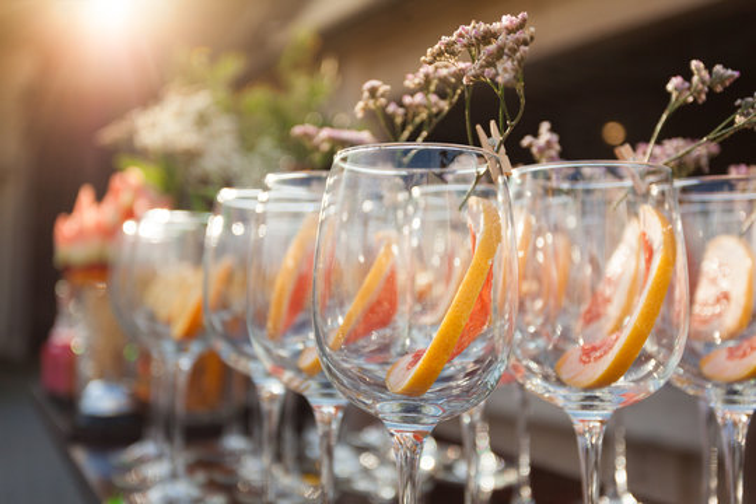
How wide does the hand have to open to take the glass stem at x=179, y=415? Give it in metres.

About 0.007 m across.

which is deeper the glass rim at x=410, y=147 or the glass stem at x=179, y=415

The more distant is the glass stem.

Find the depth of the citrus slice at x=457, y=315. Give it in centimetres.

44.6 cm, roughly.

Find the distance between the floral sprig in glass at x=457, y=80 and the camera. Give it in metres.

About 0.482 m from the camera.

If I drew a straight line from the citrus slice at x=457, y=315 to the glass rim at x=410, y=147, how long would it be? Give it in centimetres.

I'd say 6.9 cm.

